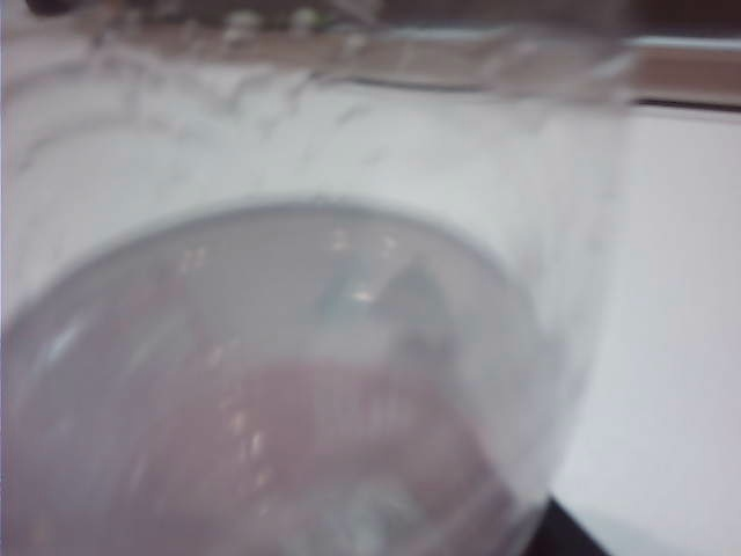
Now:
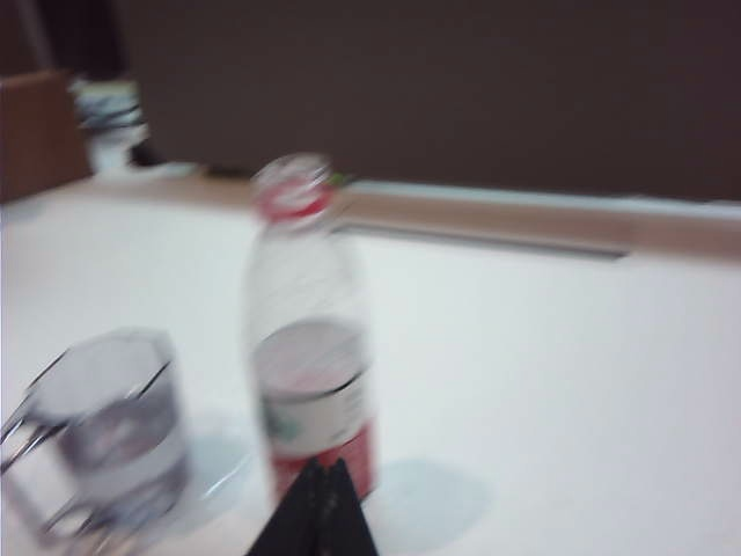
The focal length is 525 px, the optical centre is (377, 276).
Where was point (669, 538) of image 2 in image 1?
out of view
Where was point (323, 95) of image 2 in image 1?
out of view
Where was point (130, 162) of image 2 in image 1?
[29, 5]
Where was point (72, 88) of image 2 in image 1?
out of view
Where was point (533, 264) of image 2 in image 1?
[642, 126]
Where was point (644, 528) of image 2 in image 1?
out of view
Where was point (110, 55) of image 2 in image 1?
out of view
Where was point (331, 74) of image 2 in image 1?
out of view
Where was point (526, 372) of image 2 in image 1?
[689, 315]
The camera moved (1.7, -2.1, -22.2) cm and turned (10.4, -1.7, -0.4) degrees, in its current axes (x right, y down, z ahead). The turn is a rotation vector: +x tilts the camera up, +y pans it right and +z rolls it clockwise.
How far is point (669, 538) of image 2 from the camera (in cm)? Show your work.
Same point in image 1: out of view, so can't triangulate
Depth by eye ≈ 31.1 cm
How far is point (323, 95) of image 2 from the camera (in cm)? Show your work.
Same point in image 1: out of view, so can't triangulate
Depth by eye ≈ 76.7 cm
